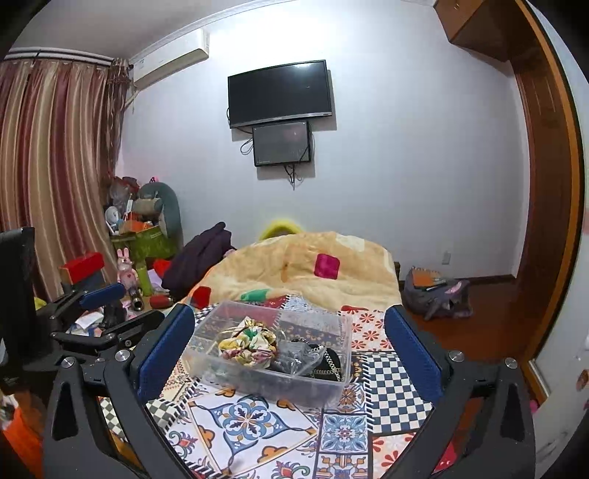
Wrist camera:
> I'm wondering how far point [429, 290] is from point [447, 259].
[a] 2.06 metres
[b] 0.49 metres
[c] 4.24 metres
[d] 1.00 metres
b
> Taking depth into account, what's the distance between point [371, 67] and point [351, 127]?
[a] 1.91 metres
[b] 0.51 metres
[c] 0.99 metres
b
> Along the viewing direction, how far away is point [274, 402]?
[a] 0.13 metres
[b] 0.28 metres
b
> Not the pixel distance, the real one: how far is point [274, 402] from point [337, 177]?
[a] 1.42 metres
[b] 0.66 metres
a
> Which one is closer up, point [371, 67] or point [447, 259]?
[a] point [371, 67]
[b] point [447, 259]
a
